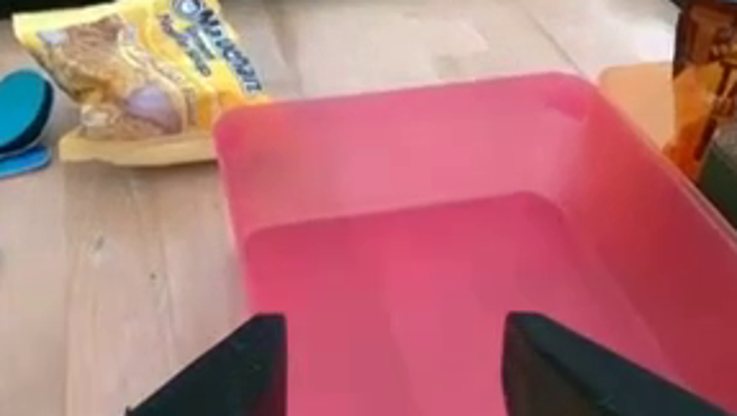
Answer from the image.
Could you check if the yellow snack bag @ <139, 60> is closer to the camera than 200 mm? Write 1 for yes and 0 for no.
0
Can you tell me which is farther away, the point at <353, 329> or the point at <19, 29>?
point at <19, 29>
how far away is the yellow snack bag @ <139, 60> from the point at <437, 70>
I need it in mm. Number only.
197
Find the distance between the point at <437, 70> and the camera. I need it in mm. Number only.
545
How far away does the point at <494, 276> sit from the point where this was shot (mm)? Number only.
401
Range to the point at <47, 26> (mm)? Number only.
471
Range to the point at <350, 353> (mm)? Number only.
360
